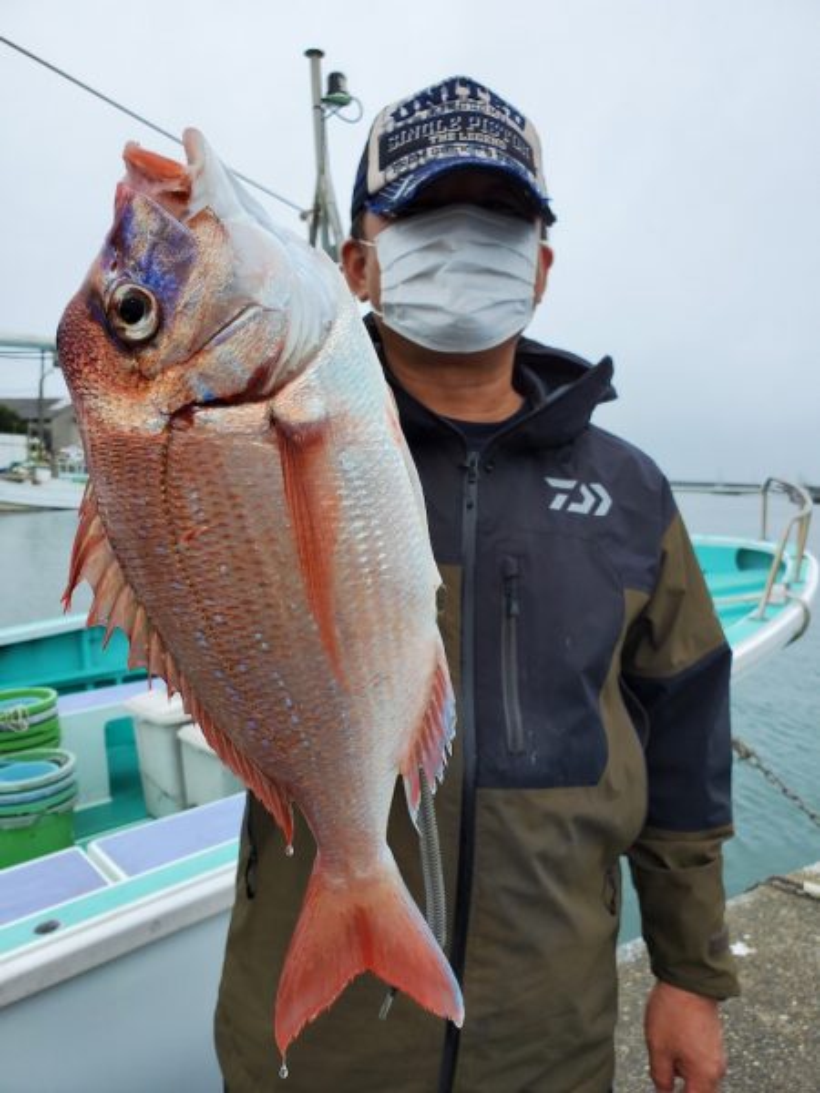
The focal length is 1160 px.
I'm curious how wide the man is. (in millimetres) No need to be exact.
486
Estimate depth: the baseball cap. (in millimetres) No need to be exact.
1083
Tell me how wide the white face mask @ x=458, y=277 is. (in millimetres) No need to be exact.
152
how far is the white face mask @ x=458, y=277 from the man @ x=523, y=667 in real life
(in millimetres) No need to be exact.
381
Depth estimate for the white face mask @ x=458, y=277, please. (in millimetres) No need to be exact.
1110
